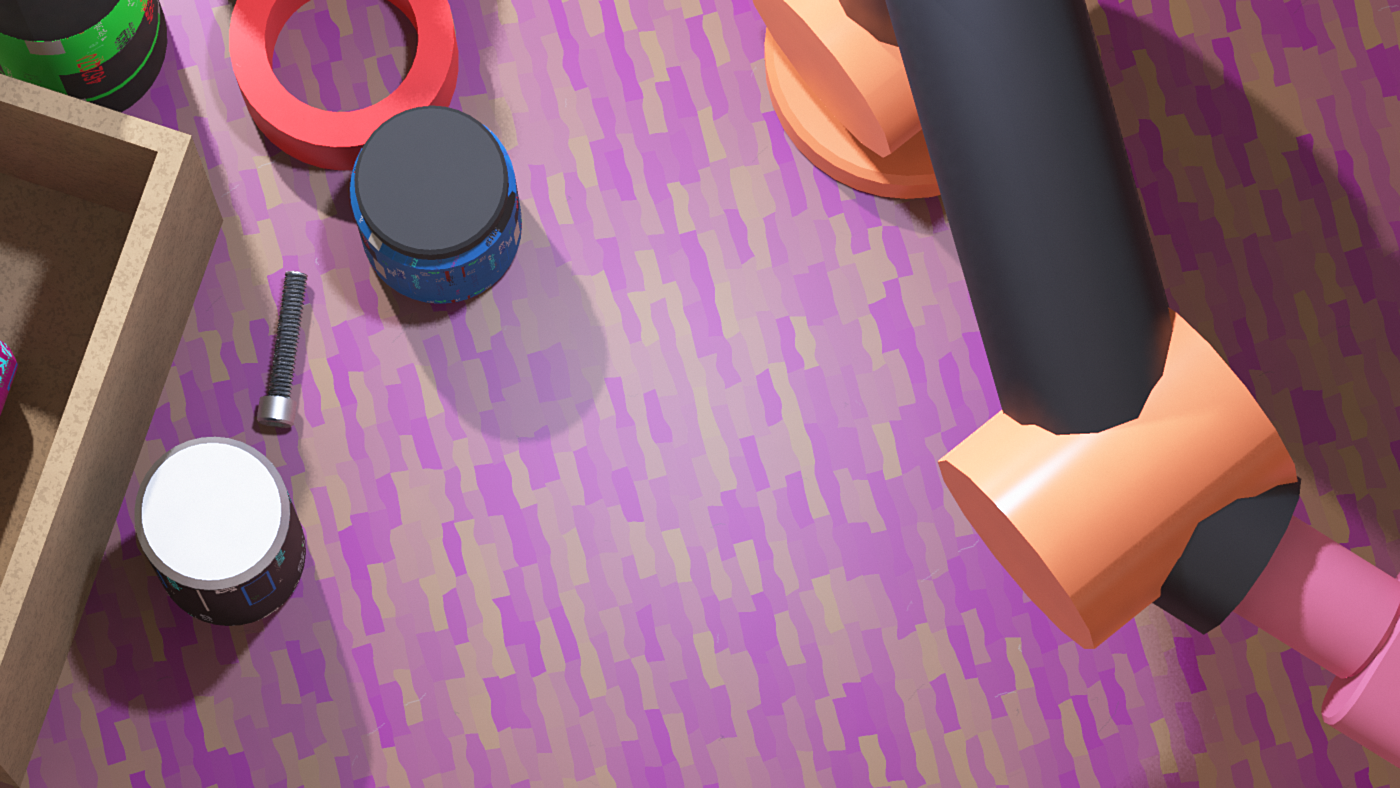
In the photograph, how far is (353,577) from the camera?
294.3cm

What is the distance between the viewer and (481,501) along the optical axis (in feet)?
9.680

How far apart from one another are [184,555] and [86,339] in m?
0.178

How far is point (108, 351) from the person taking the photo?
9.166ft

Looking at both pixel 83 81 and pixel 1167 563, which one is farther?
pixel 83 81

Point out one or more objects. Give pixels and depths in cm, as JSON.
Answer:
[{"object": "jar", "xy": [436, 204], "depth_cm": 287.9}]

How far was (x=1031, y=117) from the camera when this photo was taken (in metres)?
2.567

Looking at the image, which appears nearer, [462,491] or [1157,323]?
[1157,323]

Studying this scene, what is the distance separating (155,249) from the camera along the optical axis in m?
2.817

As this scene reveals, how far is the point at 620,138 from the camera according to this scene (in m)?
2.988

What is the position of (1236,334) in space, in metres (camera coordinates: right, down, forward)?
(0.266, -0.029, 2.964)

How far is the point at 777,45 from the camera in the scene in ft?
9.714

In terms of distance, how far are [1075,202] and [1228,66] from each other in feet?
1.416

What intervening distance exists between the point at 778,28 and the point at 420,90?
7.40 inches

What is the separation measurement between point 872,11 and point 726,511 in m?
0.300

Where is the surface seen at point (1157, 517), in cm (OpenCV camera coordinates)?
(20.0, 5.4, 261.2)

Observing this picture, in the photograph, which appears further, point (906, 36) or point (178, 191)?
point (178, 191)

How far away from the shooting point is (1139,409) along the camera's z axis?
261.2 centimetres
